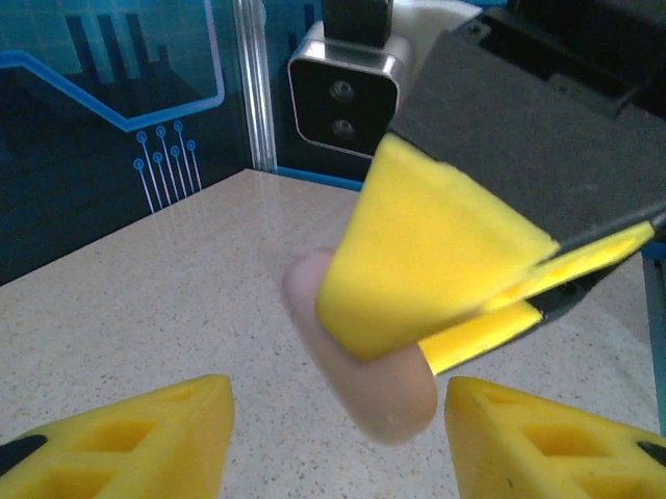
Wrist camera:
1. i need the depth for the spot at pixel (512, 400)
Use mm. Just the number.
74
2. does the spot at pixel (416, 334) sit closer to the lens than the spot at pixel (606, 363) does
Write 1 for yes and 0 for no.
1
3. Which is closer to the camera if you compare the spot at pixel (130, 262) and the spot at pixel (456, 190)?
spot at pixel (456, 190)
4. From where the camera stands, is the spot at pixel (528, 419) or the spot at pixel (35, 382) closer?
spot at pixel (528, 419)
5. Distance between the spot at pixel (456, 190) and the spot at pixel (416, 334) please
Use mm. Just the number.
25
